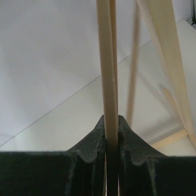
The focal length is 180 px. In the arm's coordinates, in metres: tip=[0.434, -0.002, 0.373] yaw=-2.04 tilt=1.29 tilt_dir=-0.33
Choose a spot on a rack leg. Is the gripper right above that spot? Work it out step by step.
Rack leg: pixel (107, 81)
Where the gripper would land: (172, 149)
Offset right in the image ≈ 0.023 m, ignoring height (the point only appears left of the landing spot because of the viewpoint)
Offset up in the image ≈ 0.003 m
Image right, in the arm's axes = (cos(yaw), sin(yaw)) = (cos(-2.04), sin(-2.04)) = (-0.452, -0.892)
Image up, in the arm's axes = (-sin(yaw), cos(yaw)) = (0.892, -0.452)
Move = offset right · image right + offset up · image up = 0.023 · (-0.452, -0.892) + 0.003 · (0.892, -0.452) = (-0.008, -0.022) m
Target = tip + move = (0.434, -0.002) + (-0.008, -0.022) = (0.426, -0.024) m
Distance to move = √((-0.008)² + (-0.022)²) = 0.023 m
Lined up (within 0.02 m)? 0.023 ≥ 0.02, so no
